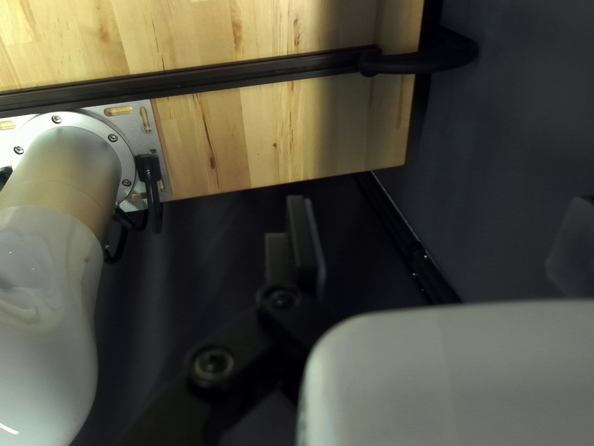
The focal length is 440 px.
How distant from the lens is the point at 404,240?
70.2cm

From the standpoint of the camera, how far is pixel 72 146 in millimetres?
383

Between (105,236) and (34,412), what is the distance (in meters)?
0.157

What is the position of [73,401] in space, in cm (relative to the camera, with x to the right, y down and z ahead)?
(-13.2, 10.5, 24.9)

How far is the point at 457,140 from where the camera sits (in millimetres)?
544

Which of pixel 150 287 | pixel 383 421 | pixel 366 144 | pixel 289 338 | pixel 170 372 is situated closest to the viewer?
pixel 383 421

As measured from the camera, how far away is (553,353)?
7.4cm

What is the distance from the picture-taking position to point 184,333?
60.4 centimetres

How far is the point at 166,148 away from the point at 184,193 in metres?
0.061

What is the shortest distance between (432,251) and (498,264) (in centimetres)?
13.6

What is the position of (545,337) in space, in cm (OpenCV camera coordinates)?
(4.1, 1.9, 7.7)

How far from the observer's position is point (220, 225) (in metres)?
0.753

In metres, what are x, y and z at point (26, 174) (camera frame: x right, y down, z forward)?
(-0.221, -0.040, 0.340)

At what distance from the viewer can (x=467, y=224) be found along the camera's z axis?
1.838ft

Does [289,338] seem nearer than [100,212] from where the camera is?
Yes

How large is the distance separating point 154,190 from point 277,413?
0.991 ft

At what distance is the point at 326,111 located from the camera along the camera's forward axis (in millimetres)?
483

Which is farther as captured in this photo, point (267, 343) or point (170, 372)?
point (170, 372)

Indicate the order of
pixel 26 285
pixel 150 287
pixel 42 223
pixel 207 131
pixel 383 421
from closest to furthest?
pixel 383 421 → pixel 26 285 → pixel 42 223 → pixel 207 131 → pixel 150 287

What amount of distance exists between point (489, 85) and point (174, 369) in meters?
0.502

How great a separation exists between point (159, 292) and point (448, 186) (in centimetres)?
43.5

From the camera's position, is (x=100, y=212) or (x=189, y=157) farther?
(x=189, y=157)

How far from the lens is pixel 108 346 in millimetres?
591
